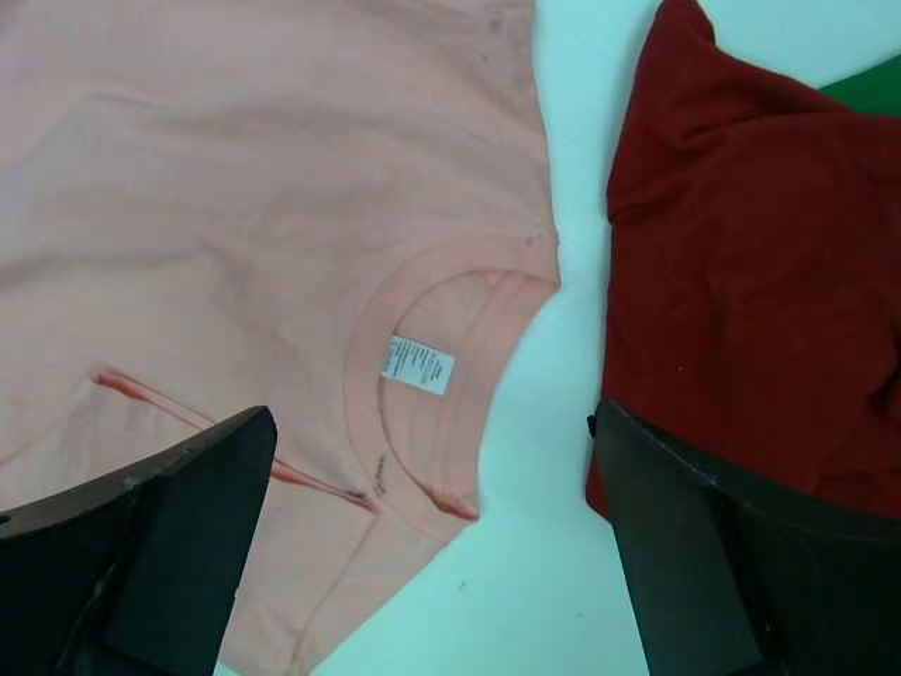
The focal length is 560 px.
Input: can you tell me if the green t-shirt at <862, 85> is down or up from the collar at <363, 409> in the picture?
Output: up
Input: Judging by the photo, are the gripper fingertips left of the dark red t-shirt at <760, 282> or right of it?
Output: left
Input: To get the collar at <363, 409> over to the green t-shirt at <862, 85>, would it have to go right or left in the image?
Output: right
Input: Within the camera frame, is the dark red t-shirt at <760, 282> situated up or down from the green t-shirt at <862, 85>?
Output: down
